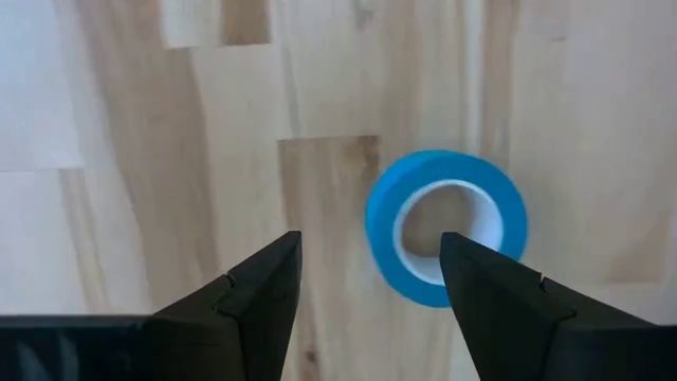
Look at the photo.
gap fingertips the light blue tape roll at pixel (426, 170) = 4 centimeters
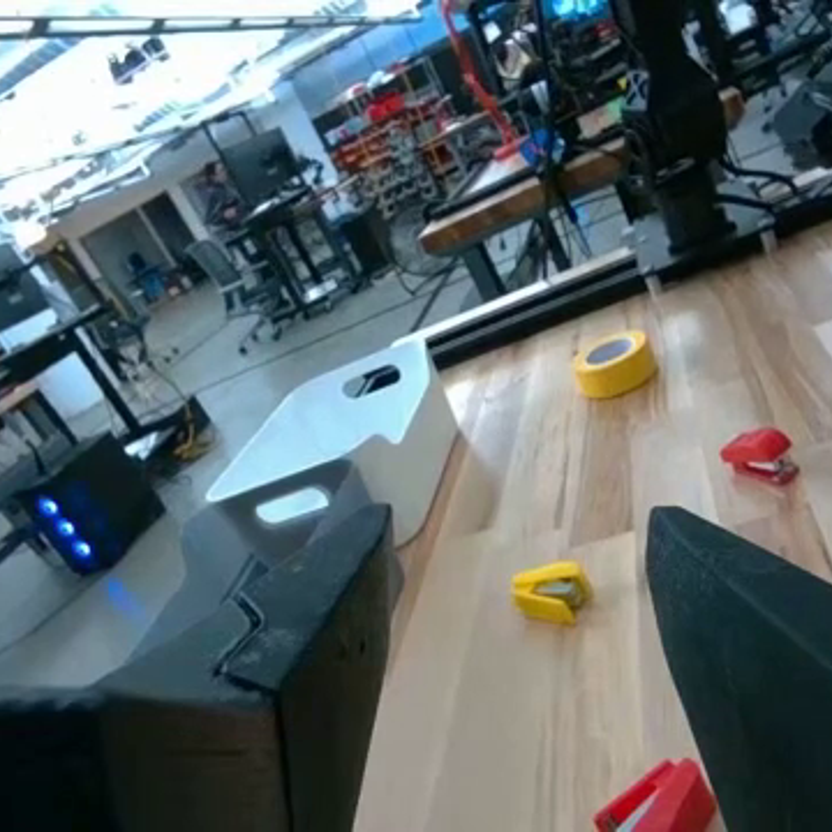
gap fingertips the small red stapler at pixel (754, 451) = 33 centimeters
